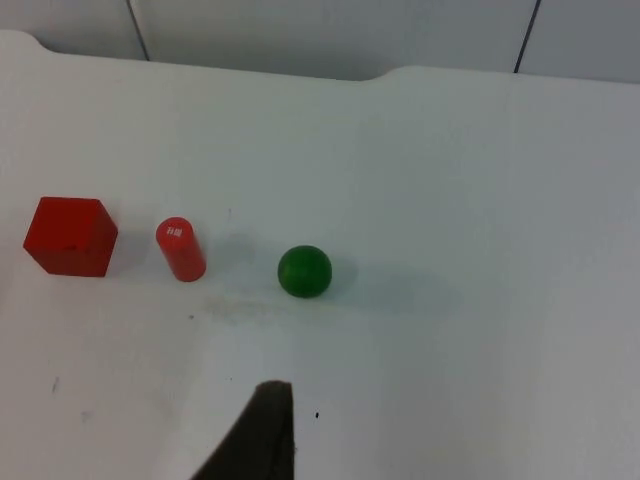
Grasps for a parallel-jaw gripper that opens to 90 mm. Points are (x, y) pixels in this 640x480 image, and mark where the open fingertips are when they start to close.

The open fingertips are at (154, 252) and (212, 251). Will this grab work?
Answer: Yes

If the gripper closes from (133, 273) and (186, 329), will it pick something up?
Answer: No

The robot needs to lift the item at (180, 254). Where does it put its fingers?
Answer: [[152, 264], [211, 240]]

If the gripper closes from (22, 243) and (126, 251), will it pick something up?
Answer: Yes

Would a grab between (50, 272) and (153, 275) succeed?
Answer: No

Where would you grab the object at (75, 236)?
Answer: [[86, 289], [113, 201]]

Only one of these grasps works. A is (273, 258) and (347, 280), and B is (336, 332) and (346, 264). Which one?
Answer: A

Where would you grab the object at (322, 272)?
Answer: [[265, 283], [343, 276]]

